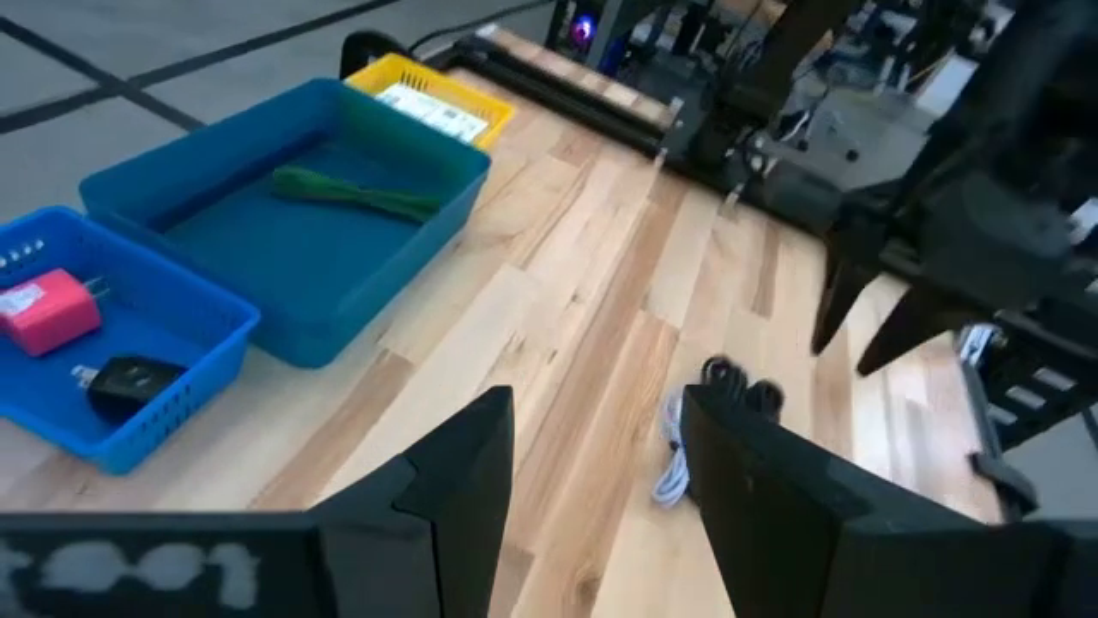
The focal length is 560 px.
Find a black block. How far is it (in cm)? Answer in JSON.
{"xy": [131, 381], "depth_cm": 30.4}
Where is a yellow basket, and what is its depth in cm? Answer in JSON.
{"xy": [481, 105], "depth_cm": 61.0}
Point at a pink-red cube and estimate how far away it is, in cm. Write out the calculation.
Location: (48, 316)
Opposite edges: (33, 279), (61, 345)
Size in pixels = √((61 − 33)² + (345 − 279)²) = 72 px
True size ≈ 4.1 cm
Depth = focal length × true size ÷ size in pixels = 560 × 4.1 ÷ 72 = 31.9 cm
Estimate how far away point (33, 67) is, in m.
1.770
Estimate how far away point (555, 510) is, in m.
0.367
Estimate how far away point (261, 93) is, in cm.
204.4
